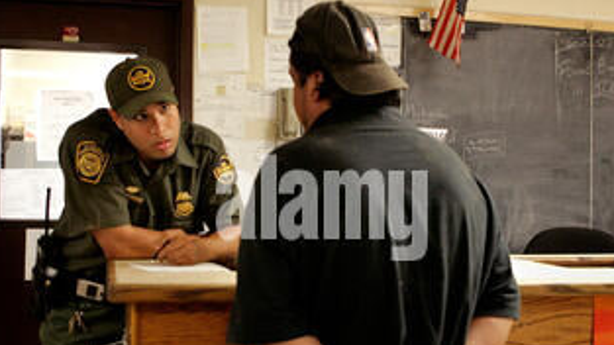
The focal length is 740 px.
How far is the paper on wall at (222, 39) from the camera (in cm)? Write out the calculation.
Edge pixels: (222, 5), (222, 74)
True size: about 31.5 cm
Size in pixels = 74 - 5 = 69 px
Distance = focal length * true size / size in pixels = 740 * 31.5 / 69 = 337.8 cm
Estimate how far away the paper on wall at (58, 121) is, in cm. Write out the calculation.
Edge pixels: (54, 90), (54, 162)
True size: about 32.6 cm
Size in pixels = 162 - 90 = 72 px
Distance = focal length * true size / size in pixels = 740 * 32.6 / 72 = 335.1 cm
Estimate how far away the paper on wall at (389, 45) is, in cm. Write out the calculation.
Edge pixels: (384, 15), (399, 68)
True size: about 26.9 cm
Size in pixels = sqrt((399 - 384)^2 + (68 - 15)^2) = 55 px
Distance = focal length * true size / size in pixels = 740 * 26.9 / 55 = 361.9 cm
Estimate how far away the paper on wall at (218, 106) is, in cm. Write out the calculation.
Edge pixels: (225, 73), (225, 139)
True size: about 30.8 cm
Size in pixels = 139 - 73 = 66 px
Distance = focal length * true size / size in pixels = 740 * 30.8 / 66 = 345.3 cm
